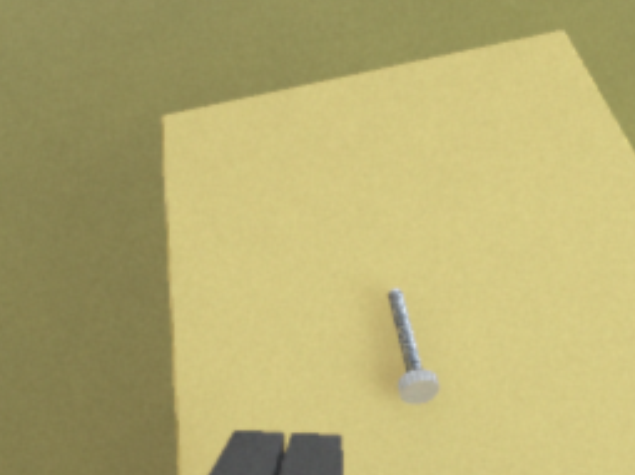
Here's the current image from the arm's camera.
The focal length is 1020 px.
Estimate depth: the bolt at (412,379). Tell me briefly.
Looks like 7.0 inches.
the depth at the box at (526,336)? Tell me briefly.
Looks like 7.5 inches.
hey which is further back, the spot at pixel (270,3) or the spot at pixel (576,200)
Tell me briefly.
Looks like the spot at pixel (270,3).
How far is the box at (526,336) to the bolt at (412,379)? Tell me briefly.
~1.0 inches
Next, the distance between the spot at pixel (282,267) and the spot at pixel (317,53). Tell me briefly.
8.3 inches
